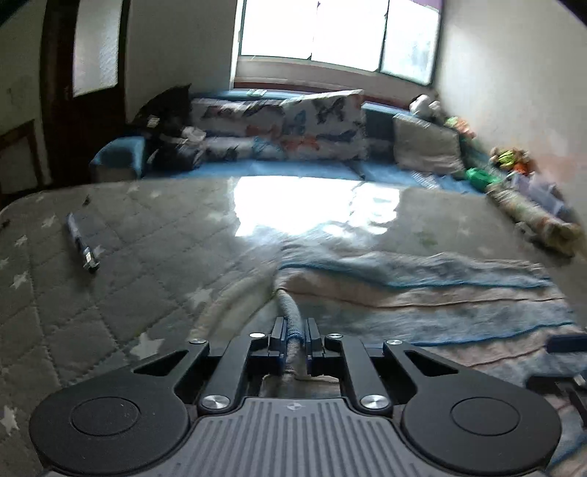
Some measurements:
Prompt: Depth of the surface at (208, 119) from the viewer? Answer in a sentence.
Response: The camera is 1.52 meters from the surface at (208, 119).

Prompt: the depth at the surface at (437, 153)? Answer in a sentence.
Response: That's 1.81 meters.

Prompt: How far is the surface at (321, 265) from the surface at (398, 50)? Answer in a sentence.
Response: It comes to 3.13 meters.

